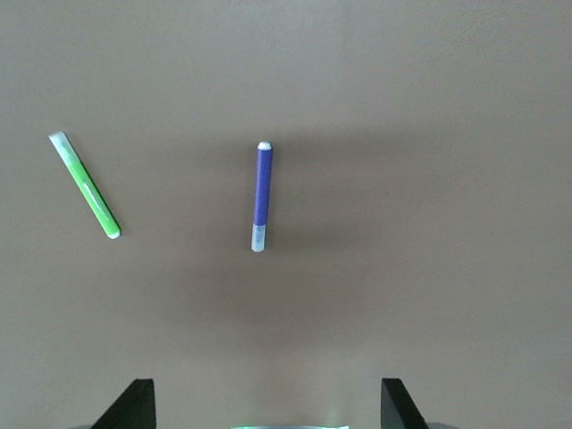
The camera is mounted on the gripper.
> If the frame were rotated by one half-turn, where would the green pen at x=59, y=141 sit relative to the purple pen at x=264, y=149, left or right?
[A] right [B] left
[A] right
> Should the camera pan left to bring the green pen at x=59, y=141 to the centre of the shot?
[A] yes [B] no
[A] yes
